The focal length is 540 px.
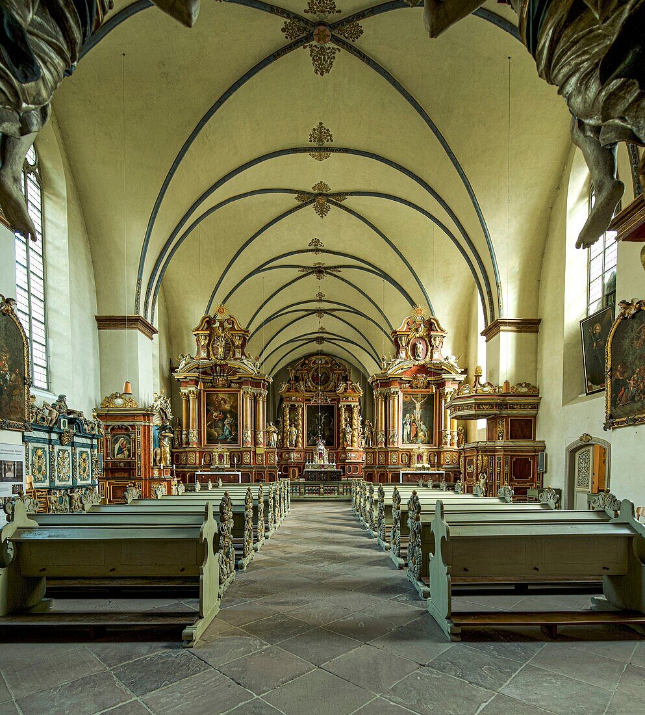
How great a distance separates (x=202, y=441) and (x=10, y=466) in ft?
45.4

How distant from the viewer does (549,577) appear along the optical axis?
5.19 meters

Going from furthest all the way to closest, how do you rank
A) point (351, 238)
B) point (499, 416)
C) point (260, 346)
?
1. point (260, 346)
2. point (351, 238)
3. point (499, 416)

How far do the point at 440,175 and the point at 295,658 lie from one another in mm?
12671

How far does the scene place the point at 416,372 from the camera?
2286cm

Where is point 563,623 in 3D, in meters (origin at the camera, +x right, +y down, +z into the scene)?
(2.17, 2.39, 4.82)

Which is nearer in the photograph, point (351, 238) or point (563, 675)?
point (563, 675)

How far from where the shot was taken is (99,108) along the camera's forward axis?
1211cm

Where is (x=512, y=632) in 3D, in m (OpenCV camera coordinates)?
(1.80, 2.60, 5.08)

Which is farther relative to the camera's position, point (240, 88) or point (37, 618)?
point (240, 88)

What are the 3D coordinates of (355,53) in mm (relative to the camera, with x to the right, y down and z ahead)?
(707, -6479, 11430)

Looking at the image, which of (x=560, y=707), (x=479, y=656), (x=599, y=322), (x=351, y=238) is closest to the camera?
(x=560, y=707)

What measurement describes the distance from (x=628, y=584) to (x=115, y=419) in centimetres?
1299

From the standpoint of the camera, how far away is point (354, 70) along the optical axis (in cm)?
1201

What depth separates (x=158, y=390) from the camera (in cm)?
2062

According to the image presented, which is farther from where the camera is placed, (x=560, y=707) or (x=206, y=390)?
(x=206, y=390)

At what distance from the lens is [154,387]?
20.3m

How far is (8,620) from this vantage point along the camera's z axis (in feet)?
16.2

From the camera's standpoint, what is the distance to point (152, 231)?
48.0 feet

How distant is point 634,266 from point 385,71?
6691mm

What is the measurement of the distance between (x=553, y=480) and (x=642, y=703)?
421 inches

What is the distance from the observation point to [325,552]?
9.71 meters

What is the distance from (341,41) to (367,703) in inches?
462
